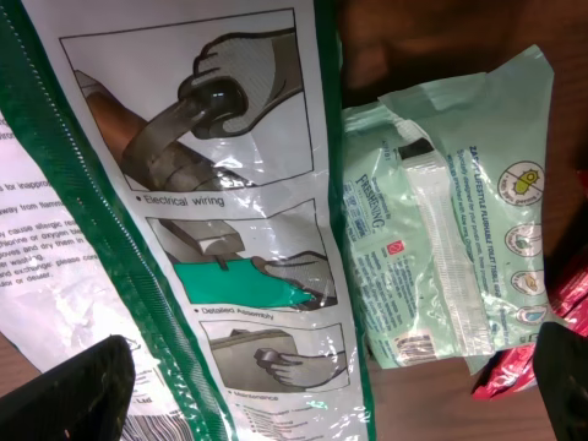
Along the gripper's pointing direction, would the packet @ (134, 219) lie beyond a 0.69 inches advance? Reply YES or NO.
YES
What's the left-right separation from the fingertips to the pale green wipes pack @ (473, 115), in inches? Use signs: + is right.
1.6
How far across, left or right, is the packet @ (134, 219) from the jaws, in inches? Use signs: + is right.
-2.2
How deep is the pale green wipes pack @ (473, 115) relative to the fingertips, in the gripper's pointing direction, in inches?
1.5
Need the vertical delta between the gripper's pointing axis and the pale green wipes pack @ (473, 115) in gripper coordinates. [inches] Use signs: + is up.
2.0
